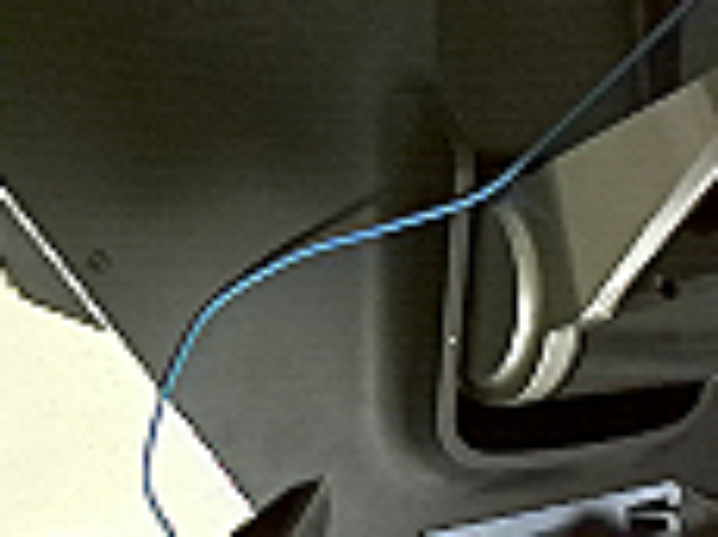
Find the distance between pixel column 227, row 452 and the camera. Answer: Pixel column 227, row 452 sits about 311 mm away.
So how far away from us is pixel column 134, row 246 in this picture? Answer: Looks like 292 mm.
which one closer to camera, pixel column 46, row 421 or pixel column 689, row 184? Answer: Looks like pixel column 689, row 184.
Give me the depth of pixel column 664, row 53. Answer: 392 mm, roughly.
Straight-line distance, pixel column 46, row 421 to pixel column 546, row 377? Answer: roughly 532 mm
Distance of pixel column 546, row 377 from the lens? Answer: Depth: 272 mm.
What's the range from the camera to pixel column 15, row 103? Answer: Approximately 275 mm.
